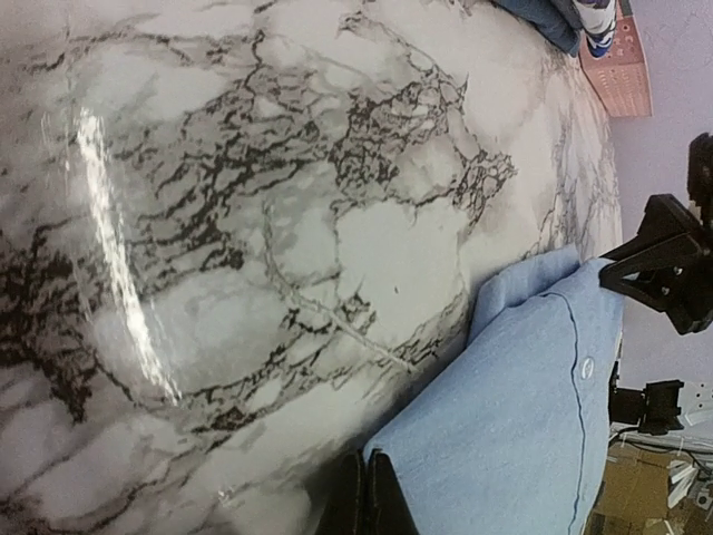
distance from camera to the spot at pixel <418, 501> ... 10.2 centimeters.
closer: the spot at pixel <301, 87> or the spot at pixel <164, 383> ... The spot at pixel <164, 383>.
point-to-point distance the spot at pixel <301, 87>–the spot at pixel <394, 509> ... 9.5 centimeters.
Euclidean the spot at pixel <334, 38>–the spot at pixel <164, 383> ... 9.3 centimeters.
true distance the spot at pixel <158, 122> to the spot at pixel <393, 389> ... 9.2 centimeters.
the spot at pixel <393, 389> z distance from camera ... 10.8 centimeters.
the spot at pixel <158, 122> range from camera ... 5.8 centimeters.
